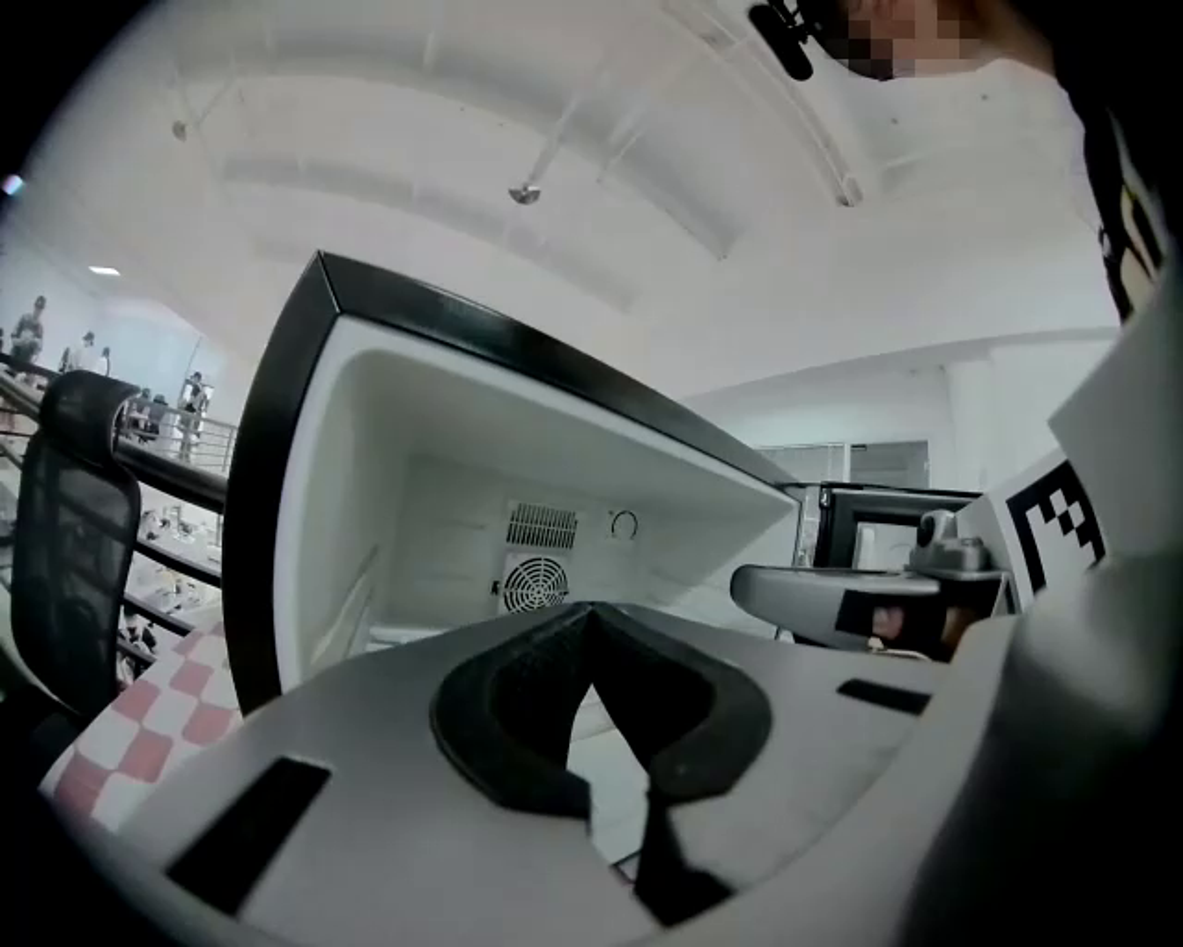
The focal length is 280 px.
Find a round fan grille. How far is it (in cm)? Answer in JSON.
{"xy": [538, 583], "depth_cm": 30.0}
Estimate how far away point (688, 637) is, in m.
0.074
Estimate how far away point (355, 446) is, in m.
0.097
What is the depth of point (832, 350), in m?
1.277
